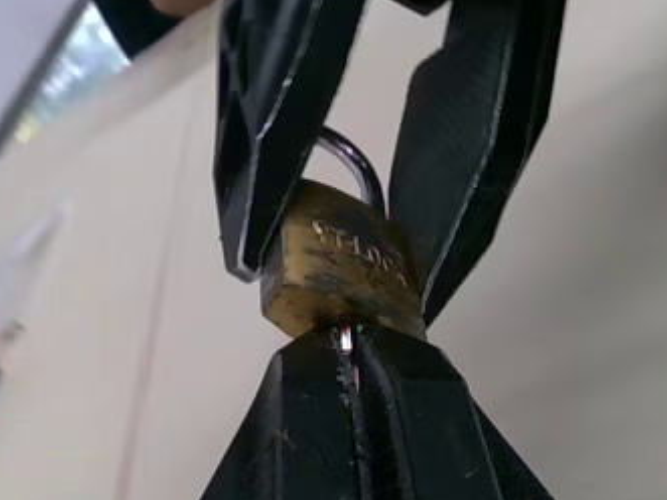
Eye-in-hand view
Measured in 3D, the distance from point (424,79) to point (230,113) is 4.8 cm.
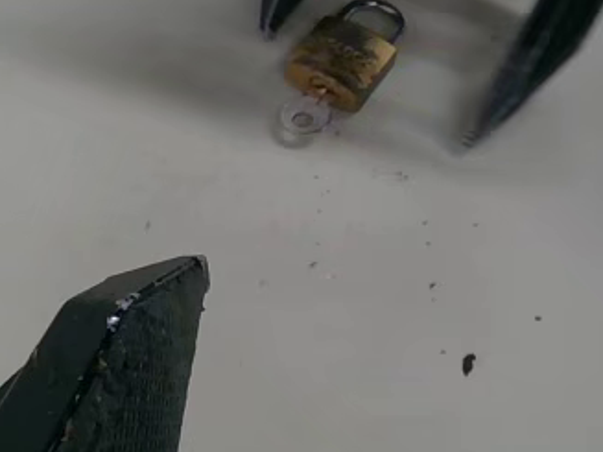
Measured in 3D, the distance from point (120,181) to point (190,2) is 6.3 cm.
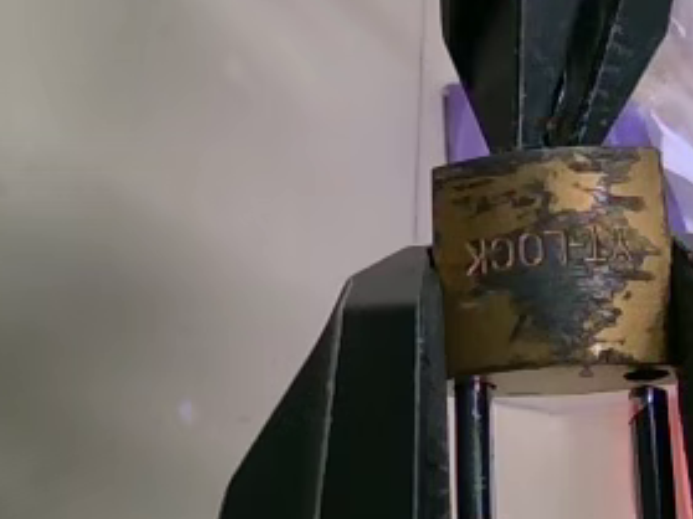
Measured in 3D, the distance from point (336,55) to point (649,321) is 24.1 cm.
